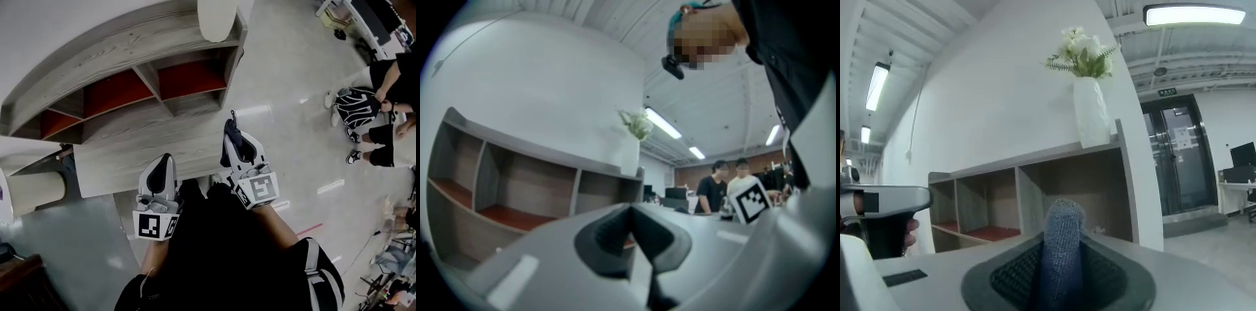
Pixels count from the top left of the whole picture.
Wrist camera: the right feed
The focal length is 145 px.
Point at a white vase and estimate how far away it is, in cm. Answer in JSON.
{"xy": [1091, 110], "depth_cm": 29.5}
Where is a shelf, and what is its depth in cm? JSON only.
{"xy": [1042, 190], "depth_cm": 43.1}
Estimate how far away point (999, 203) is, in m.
0.532
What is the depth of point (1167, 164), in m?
2.491
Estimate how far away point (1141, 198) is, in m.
0.344
